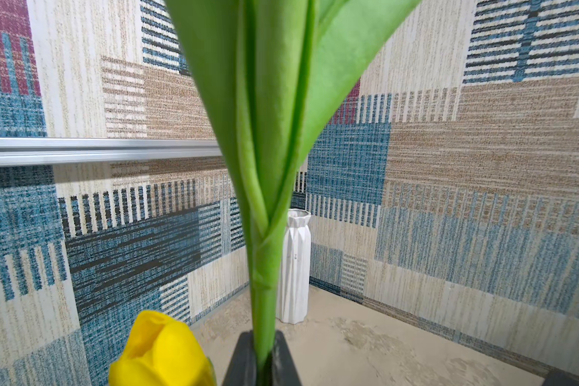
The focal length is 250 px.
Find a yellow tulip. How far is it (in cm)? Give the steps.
Location: (161, 374)
Opposite edges: (109, 370), (213, 370)
Size in pixels = 213 - 109 = 104 px
Real size ≈ 3.3 cm
Distance = focal length * real size / size in pixels = 250 * 3.3 / 104 = 7.9 cm
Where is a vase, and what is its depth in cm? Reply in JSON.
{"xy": [292, 289], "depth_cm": 55.5}
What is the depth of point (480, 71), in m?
0.472
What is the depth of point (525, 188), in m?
0.465
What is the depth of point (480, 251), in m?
0.524
